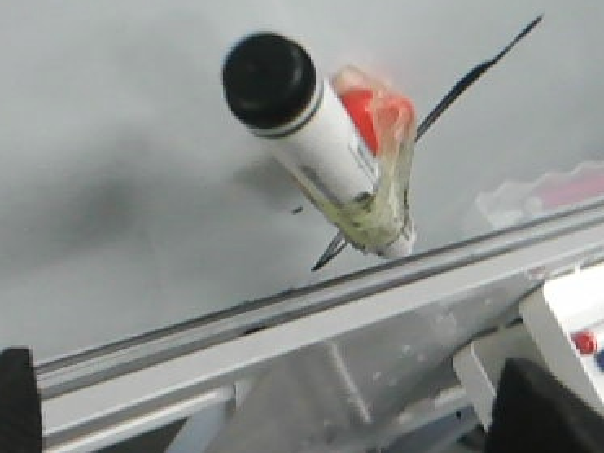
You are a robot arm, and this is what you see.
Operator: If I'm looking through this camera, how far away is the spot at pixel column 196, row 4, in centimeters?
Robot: 13.3 cm.
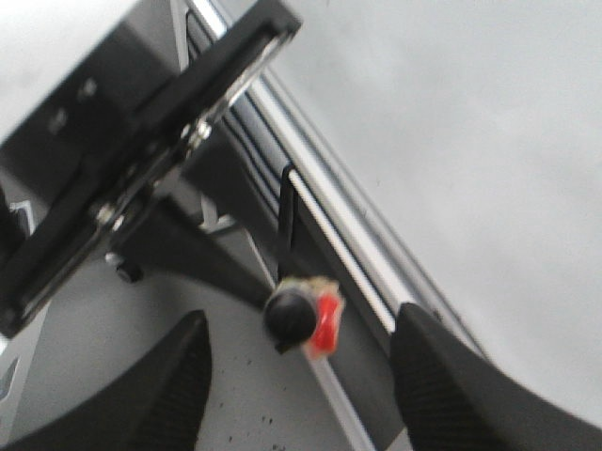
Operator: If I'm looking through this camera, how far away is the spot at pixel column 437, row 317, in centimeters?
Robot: 34.3 cm.
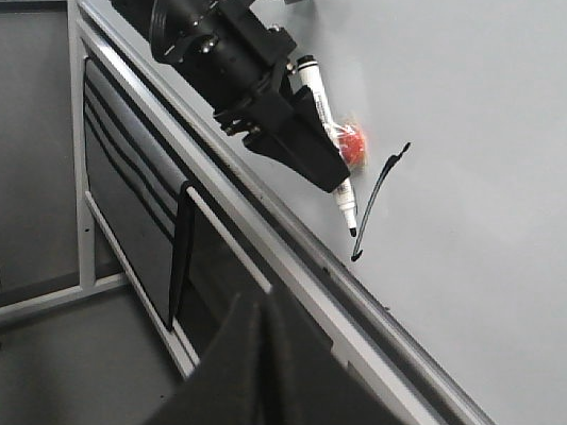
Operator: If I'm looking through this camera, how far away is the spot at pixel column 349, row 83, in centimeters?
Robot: 36.8 cm.
